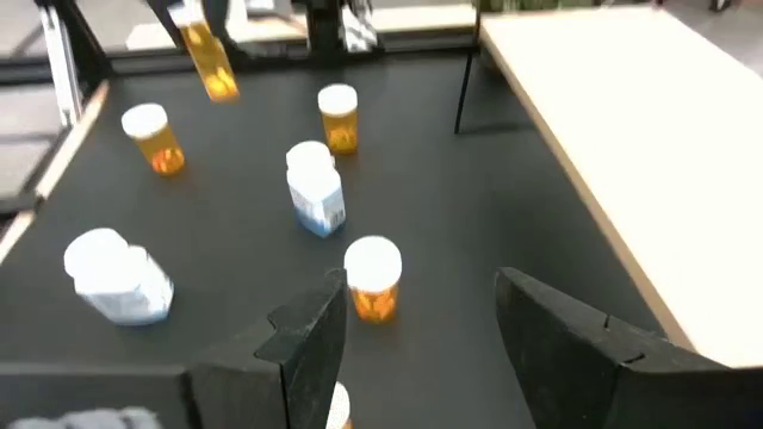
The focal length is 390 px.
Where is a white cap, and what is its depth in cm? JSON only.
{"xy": [372, 255], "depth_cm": 30.5}
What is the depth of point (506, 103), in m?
0.54
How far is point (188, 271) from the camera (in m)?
0.38
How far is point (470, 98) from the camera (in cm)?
55.2
